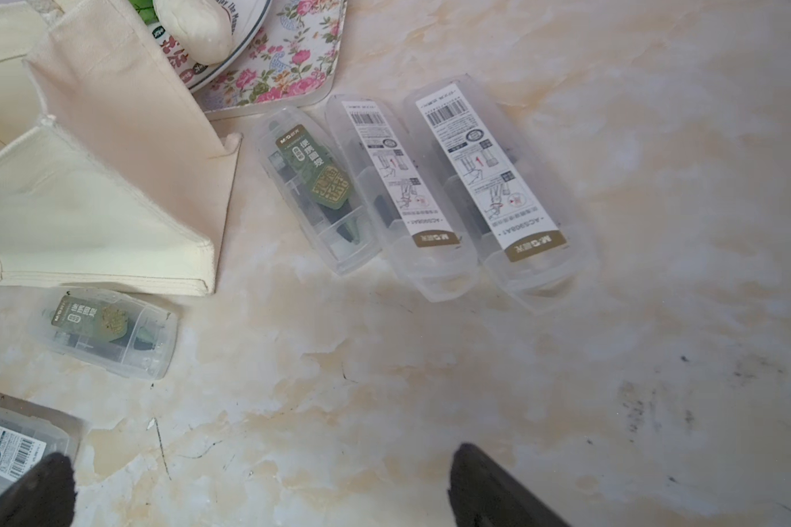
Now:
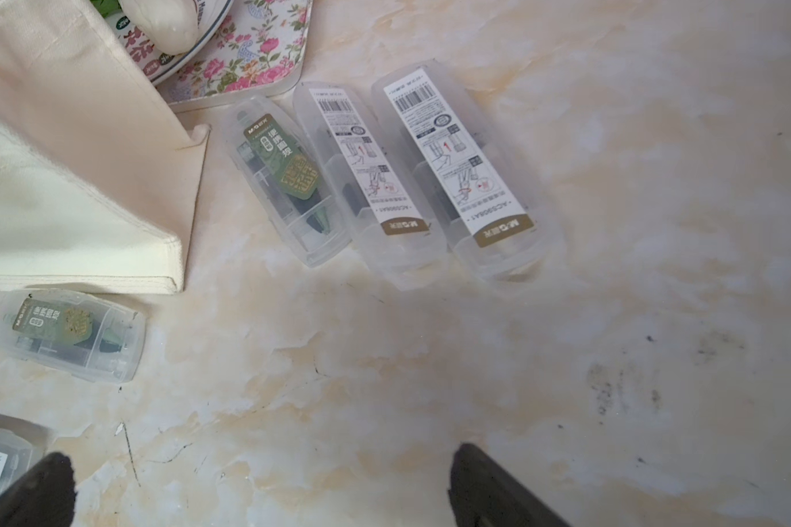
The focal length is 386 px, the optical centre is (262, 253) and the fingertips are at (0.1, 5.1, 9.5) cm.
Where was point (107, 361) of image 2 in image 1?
[141, 358]
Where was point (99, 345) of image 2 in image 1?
[133, 343]
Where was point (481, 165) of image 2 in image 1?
[513, 180]
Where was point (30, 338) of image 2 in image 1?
[67, 333]
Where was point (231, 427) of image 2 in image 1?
[260, 427]
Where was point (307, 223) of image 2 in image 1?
[337, 232]
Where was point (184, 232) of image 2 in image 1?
[217, 237]
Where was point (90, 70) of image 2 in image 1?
[136, 82]
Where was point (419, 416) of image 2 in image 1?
[446, 425]
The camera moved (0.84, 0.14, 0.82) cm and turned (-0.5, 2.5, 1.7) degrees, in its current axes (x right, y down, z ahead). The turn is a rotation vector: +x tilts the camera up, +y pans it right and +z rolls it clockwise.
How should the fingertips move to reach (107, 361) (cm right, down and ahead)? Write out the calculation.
In image 1: (141, 358)
Lens distortion: small
Without the rotation = (141, 358) rotated by (0.5, -2.5, -1.7) degrees = (126, 360)
Parallax in x = 126 - 107 = 19 px
Pixels from centre = 126 - 262 = -136 px
Depth = (focal length * move right - pixels from centre * move ahead) / parallax = (386 * 0.84 - (-136) * 0.82) / 19 = (324.24 - (-111.52)) / 19 = 435.76 / 19 = 22.9 cm
Right of the camera ~ -9.2 cm
Down from the camera ~ 6.0 cm
Offset = (right, down, depth) - fingertips = (-9.2, 6.0, 22.9) - (0.1, 5.1, 9.5) = (-9.3, 0.9, 13.4) cm
Between the fingers? no
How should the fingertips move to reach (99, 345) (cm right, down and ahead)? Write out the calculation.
In image 1: (133, 343)
Lens distortion: small
Without the rotation = (133, 343) rotated by (0.5, -2.5, -1.7) degrees = (117, 345)
Parallax in x = 117 - 99 = 18 px
Pixels from centre = 117 - 262 = -145 px
Depth = (focal length * move right - pixels from centre * move ahead) / parallax = (386 * 0.84 - (-145) * 0.82) / 18 = (324.24 - (-118.9)) / 18 = 443.14 / 18 = 24.6 cm
Right of the camera ~ -10.4 cm
Down from the camera ~ 5.5 cm
Offset = (right, down, depth) - fingertips = (-10.4, 5.5, 24.6) - (0.1, 5.1, 9.5) = (-10.5, 0.4, 15.1) cm
Between the fingers? no
